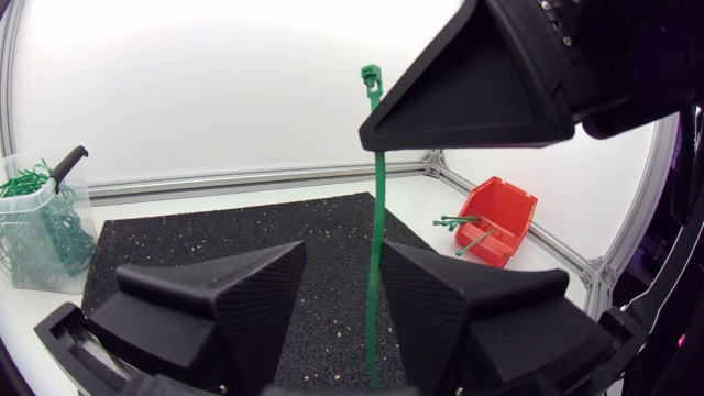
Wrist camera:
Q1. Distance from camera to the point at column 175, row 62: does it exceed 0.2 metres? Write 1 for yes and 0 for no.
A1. 1

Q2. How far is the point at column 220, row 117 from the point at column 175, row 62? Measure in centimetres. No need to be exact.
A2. Approx. 16 centimetres.

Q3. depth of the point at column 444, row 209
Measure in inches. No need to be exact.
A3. Approx. 25 inches.

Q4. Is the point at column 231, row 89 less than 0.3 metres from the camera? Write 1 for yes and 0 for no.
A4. 0

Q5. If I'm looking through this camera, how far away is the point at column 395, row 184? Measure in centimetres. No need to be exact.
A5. Approx. 74 centimetres.

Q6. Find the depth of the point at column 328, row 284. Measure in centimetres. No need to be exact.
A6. Approx. 33 centimetres.

